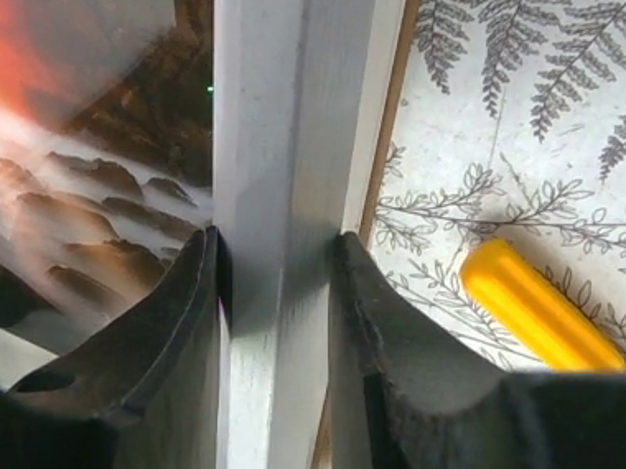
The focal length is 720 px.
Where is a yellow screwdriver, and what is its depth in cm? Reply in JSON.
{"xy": [503, 282], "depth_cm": 18.6}
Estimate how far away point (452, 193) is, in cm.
19.4
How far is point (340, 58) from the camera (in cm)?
12.2
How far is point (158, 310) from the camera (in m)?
0.099
